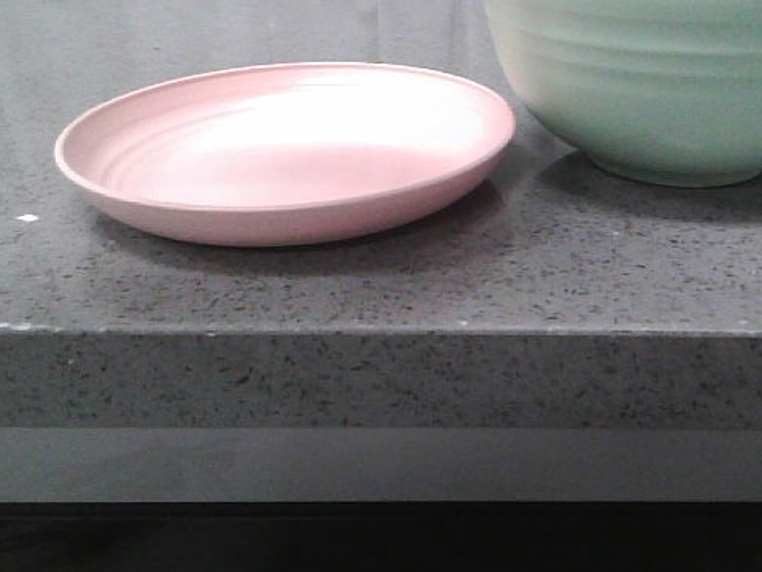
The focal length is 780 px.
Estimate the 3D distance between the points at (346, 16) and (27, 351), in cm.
64.5
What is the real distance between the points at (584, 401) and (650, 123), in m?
0.109
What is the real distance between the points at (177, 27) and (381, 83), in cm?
51.7
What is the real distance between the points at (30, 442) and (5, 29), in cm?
72.3
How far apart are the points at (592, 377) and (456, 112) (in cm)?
19.7
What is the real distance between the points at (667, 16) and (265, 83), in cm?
24.6
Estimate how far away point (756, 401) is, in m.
0.259
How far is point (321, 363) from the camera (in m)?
0.254
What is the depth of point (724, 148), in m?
0.303
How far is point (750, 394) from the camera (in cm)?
25.8
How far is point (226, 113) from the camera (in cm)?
42.1
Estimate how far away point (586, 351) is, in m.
0.252
